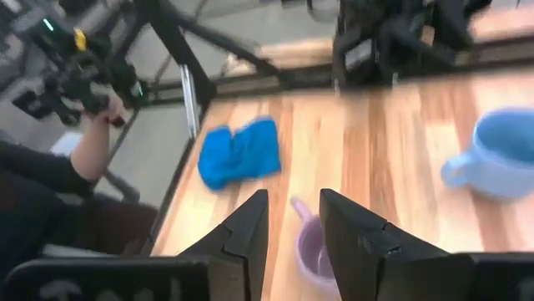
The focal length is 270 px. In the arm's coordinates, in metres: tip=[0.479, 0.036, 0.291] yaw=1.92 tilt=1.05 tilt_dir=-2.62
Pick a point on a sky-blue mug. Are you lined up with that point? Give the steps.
Sky-blue mug: pixel (492, 167)
Where the gripper would land if lowered vertically: below the image
Gap right in the image ≈ 0.196 m
Gap up in the image ≈ 0.126 m
Image right, in the arm's axes = (cos(yaw), sin(yaw)) = (cos(1.92), sin(1.92)) = (-0.342, 0.940)
Image up, in the arm's axes = (-sin(yaw), cos(yaw)) = (-0.940, -0.342)
Move = gap right · image right + gap up · image up = 0.196 · (-0.342, 0.940) + 0.126 · (-0.940, -0.342) = (-0.185, 0.141) m
Target = tip + move = (0.479, 0.036) + (-0.185, 0.141) = (0.294, 0.177) m
Distance to move = √((-0.185)² + 0.141²) = 0.233 m
Lined up (within 0.02 m)? 0.233 ≥ 0.02, so no
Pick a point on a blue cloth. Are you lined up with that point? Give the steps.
Blue cloth: pixel (239, 157)
Where the gripper would land if lowered vertically: below the image
Gap right in the image ≈ -0.147 m
Gap up in the image ≈ 0.248 m
Image right, in the arm's axes = (cos(yaw), sin(yaw)) = (cos(1.92), sin(1.92)) = (-0.342, 0.940)
Image up, in the arm's axes = (-sin(yaw), cos(yaw)) = (-0.940, -0.342)
Move = gap right · image right + gap up · image up = -0.147 · (-0.342, 0.940) + 0.248 · (-0.940, -0.342) = (-0.183, -0.223) m
Target = tip + move = (0.479, 0.036) + (-0.183, -0.223) = (0.296, -0.187) m
Distance to move = √((-0.183)² + (-0.223)²) = 0.288 m
Lined up (within 0.02 m)? 0.288 ≥ 0.02, so no
